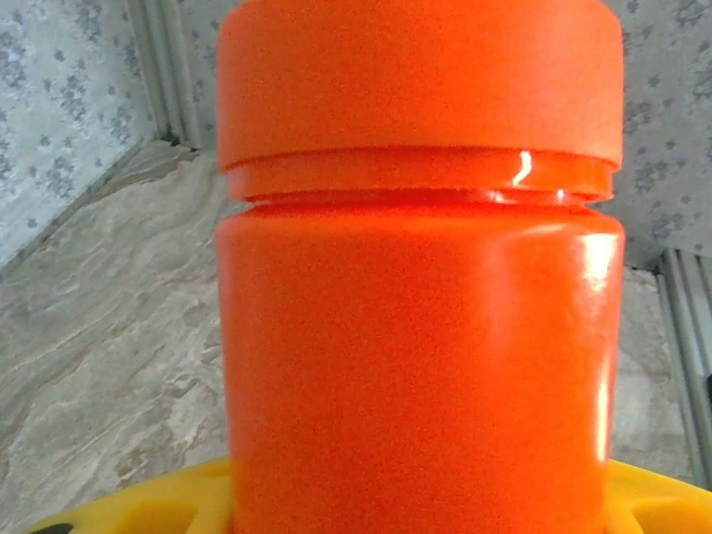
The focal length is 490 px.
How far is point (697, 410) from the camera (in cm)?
52.7
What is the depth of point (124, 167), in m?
0.618
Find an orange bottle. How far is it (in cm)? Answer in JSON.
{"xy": [421, 268], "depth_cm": 4.6}
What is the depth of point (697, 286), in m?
0.659
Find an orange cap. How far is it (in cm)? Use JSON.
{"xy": [339, 70], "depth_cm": 4.5}
